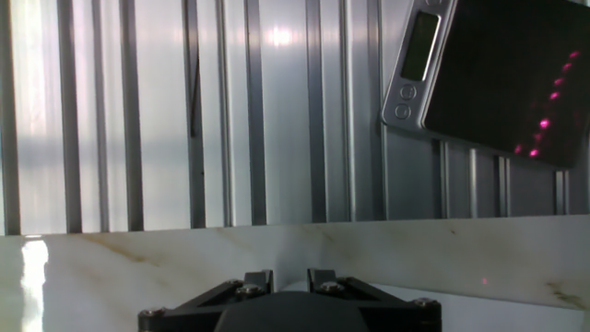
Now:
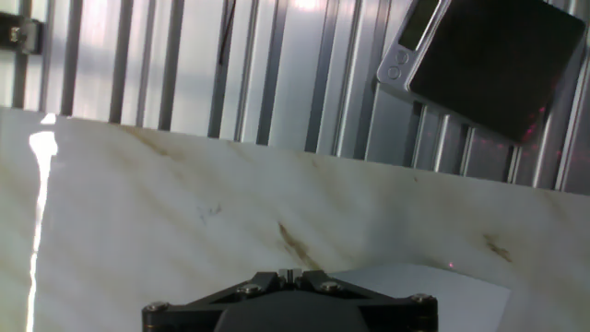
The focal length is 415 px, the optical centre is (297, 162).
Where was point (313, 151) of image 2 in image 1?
[323, 221]
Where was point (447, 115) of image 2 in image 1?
[473, 149]
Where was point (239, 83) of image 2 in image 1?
[219, 155]
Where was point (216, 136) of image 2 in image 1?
[201, 227]
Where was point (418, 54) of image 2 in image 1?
[427, 84]
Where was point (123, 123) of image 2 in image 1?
[86, 231]
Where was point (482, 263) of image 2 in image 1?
[551, 317]
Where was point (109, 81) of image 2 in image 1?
[59, 181]
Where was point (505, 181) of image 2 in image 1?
[555, 213]
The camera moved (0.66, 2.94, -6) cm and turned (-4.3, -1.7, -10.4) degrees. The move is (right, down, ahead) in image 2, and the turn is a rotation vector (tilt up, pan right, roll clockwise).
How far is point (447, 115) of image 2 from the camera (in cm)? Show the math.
Same point in image 1: (473, 149)
Lens distortion: small
Corrected for the turn = (473, 149) rotated by (4.3, 1.7, 10.4) degrees = (490, 151)
Shift in x = 490 − 447 = 43 px
Pixels from centre = 490 − 297 = 193 px
Depth = (focal length × move right − pixels from centre × move ahead) ÷ shift = (415 × 0.66 − 193 × (-6)) ÷ 43 = (273.9 − (-1158)) ÷ 43 = 1431.9 ÷ 43 = 33.3 cm
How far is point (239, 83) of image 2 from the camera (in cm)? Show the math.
Same point in image 1: (219, 155)
Lens distortion: small
Corrected for the turn = (219, 155) rotated by (4.3, 1.7, 10.4) degrees = (237, 111)
Shift in y = 111 − 83 = 28 px
Pixels from centre = 111 − 162 = -51 px
Depth = (focal length × move down − pixels from centre × move ahead) ÷ shift = (415 × 2.94 − (-51) × (-6)) ÷ 28 = (1220.1 − 306) ÷ 28 = 914.1 ÷ 28 = 32.6 cm
